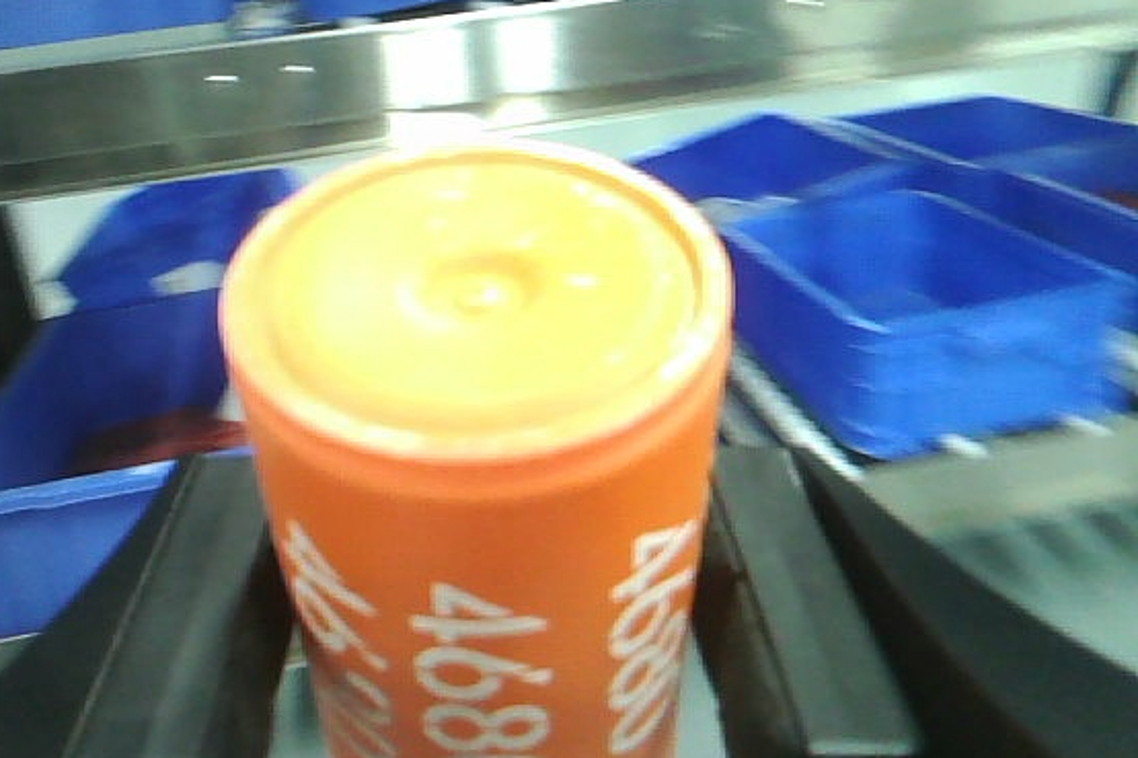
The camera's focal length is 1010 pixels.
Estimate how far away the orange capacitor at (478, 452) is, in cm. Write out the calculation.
Physical span ~ 3.9 cm
Edges: (255, 452), (713, 452)
Span in the image = 713 - 255 = 458 px
Depth = focal length * physical span / span in the image = 1010 * 3.9 / 458 = 8.6 cm
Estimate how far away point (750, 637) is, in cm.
8.6
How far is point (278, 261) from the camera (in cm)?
9.2
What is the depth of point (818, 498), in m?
0.10
